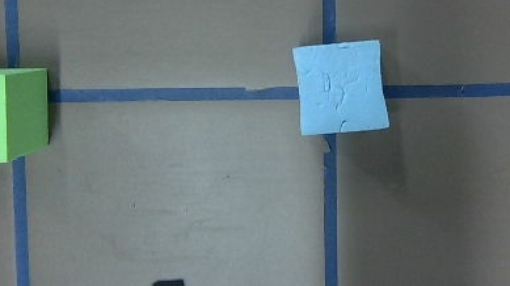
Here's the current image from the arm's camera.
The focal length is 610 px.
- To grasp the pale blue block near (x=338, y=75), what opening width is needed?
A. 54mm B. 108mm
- A. 54mm
